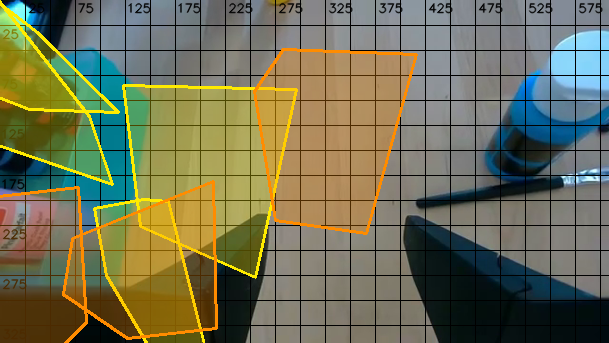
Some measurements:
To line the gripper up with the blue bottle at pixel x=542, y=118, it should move 90 millimeters to the right and 33 millimeters up.
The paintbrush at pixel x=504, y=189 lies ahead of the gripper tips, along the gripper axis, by 79 millimeters.
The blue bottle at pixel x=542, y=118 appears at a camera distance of 130 millimeters.
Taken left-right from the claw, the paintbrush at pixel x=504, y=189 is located 112 millimeters to the right.
